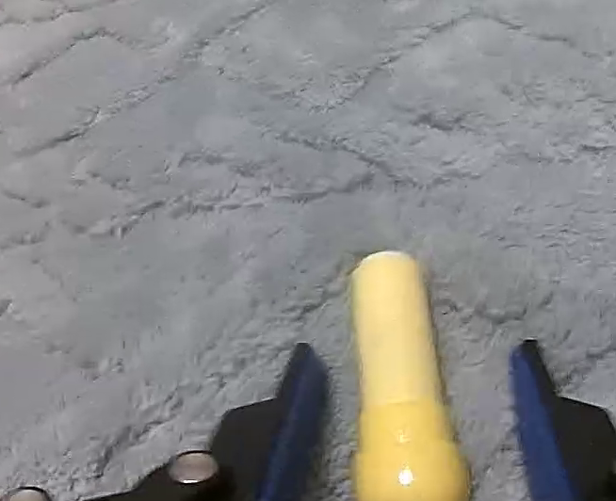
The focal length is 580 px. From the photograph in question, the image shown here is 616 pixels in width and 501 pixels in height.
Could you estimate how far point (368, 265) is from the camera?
118 millimetres

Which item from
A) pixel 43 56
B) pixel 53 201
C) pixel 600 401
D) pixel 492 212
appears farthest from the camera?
pixel 43 56

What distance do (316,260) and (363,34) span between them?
0.084 metres

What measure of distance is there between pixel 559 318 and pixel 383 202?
5.1cm

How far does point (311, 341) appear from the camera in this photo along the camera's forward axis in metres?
0.125

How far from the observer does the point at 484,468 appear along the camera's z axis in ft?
0.334

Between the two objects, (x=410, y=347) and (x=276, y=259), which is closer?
(x=410, y=347)

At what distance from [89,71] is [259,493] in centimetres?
16.9

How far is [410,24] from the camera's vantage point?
177 millimetres

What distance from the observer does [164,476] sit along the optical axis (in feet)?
0.262

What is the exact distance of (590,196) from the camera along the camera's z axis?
0.129 m

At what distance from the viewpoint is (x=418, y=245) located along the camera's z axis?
0.432 ft

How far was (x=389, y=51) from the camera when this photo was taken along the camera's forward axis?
0.171 m

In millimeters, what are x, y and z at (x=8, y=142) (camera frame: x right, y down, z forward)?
(-106, -35, 181)

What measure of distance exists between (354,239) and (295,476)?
62 mm

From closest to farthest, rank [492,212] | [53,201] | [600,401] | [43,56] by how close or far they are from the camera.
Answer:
[600,401] → [492,212] → [53,201] → [43,56]

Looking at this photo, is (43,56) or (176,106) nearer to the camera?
(176,106)

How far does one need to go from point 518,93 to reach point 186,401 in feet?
0.389

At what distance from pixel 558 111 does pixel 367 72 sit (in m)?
0.058

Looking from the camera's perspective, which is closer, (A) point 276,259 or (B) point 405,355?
(B) point 405,355

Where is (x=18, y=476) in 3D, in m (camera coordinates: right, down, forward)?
(-0.070, 0.053, 0.117)

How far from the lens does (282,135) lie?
6.29 inches

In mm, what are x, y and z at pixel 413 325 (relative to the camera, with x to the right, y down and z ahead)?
(20, 14, 108)
